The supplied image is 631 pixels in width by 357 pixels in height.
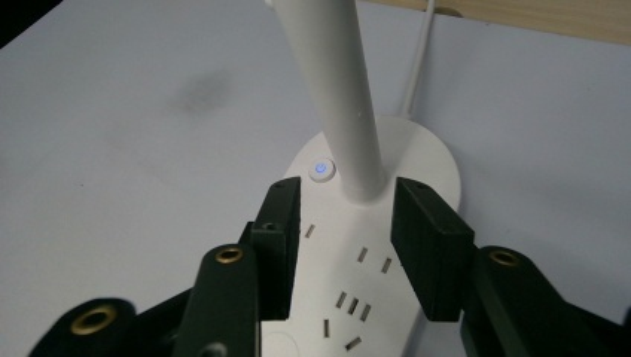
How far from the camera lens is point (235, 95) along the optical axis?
0.287 metres

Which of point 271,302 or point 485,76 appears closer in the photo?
point 271,302

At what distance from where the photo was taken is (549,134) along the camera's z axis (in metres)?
0.195

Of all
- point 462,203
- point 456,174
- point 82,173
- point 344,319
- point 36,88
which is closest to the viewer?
point 344,319

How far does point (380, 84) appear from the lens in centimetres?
25.0

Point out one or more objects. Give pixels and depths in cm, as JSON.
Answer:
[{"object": "blue-lit power button", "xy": [320, 170], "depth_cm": 18.8}, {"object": "stem", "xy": [350, 127], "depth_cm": 12.1}]

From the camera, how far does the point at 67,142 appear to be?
1.060 feet

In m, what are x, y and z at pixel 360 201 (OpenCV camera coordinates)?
(0.024, 0.012, 0.171)

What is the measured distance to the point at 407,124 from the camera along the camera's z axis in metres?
0.191

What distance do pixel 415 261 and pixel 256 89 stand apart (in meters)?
0.235

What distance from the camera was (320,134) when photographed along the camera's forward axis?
0.671 feet

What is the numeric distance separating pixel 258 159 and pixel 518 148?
174 mm

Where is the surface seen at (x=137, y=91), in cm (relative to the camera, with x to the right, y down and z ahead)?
(-18.4, -9.0, 33.3)

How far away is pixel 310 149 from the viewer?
0.201 meters

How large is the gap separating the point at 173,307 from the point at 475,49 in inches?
10.33

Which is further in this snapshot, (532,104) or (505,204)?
(532,104)

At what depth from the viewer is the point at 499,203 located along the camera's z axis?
18.4cm

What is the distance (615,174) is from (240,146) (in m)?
0.238
